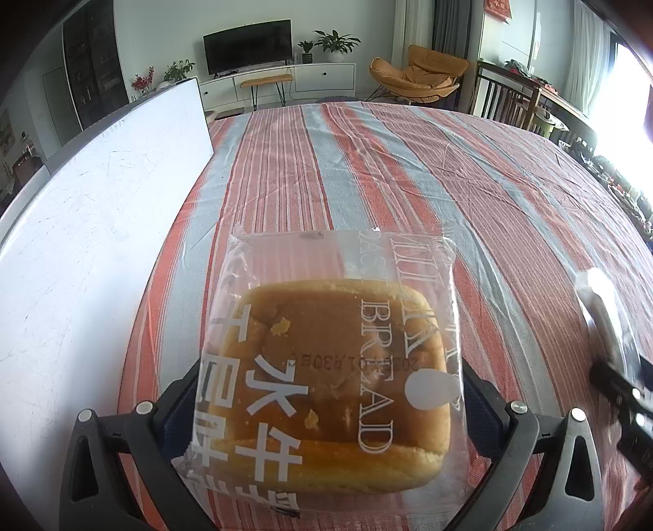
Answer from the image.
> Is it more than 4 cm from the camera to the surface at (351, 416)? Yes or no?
Yes
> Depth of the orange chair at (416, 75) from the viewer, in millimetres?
Roughly 1447 mm
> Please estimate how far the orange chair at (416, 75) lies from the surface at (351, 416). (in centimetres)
Roughly 230 cm
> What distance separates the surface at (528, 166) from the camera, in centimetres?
Roughly 27 cm
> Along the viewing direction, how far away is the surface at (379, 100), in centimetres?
Roughly 175 cm
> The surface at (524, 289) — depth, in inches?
Roughly 5 in
